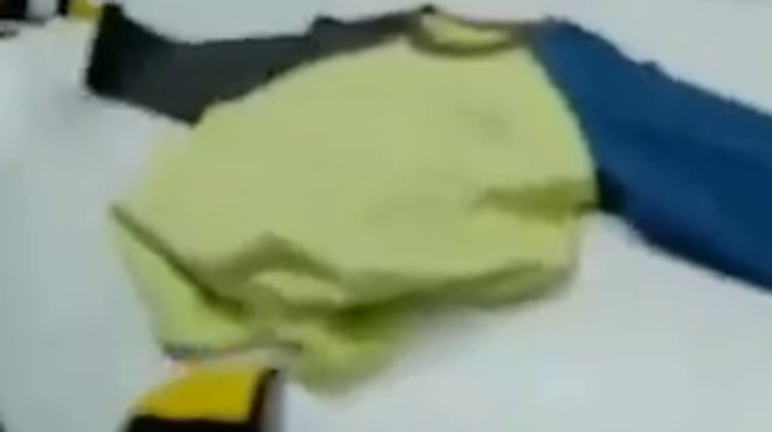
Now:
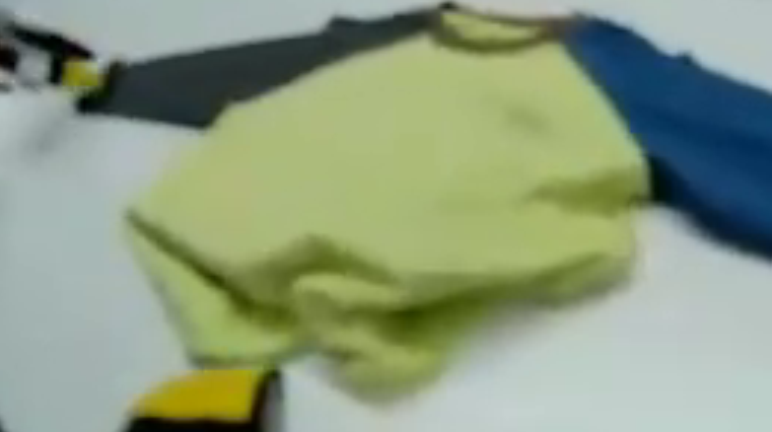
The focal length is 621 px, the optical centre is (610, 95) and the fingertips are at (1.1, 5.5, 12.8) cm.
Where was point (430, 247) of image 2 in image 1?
[380, 248]
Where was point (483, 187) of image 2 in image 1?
[439, 191]
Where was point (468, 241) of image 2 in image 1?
[417, 243]
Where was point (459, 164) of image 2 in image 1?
[421, 168]
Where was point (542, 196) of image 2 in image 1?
[493, 202]
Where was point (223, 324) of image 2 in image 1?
[193, 316]
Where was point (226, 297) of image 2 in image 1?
[195, 290]
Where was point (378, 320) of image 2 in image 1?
[327, 317]
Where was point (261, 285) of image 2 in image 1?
[225, 280]
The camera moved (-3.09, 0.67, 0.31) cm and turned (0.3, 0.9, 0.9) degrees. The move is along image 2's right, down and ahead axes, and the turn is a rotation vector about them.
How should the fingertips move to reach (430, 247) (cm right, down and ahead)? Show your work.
Match in image 1: (380, 248)
Lens distortion: too large to triangulate
Estimated depth ≈ 27.4 cm
Right of the camera ≈ -8.4 cm
Down from the camera ≈ 7.1 cm
Offset = (right, down, depth) - fingertips = (-8.4, 7.1, 27.4) - (1.1, 5.5, 12.8) = (-9.5, 1.6, 14.6) cm
Is that point where the fingertips would close? no
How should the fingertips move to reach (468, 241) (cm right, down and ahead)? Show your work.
Match in image 1: (417, 243)
Lens distortion: too large to triangulate
Estimated depth ≈ 28.8 cm
Right of the camera ≈ -6.8 cm
Down from the camera ≈ 7.0 cm
Offset = (right, down, depth) - fingertips = (-6.8, 7.0, 28.8) - (1.1, 5.5, 12.8) = (-7.9, 1.5, 16.0) cm
Is that point where the fingertips would close? no
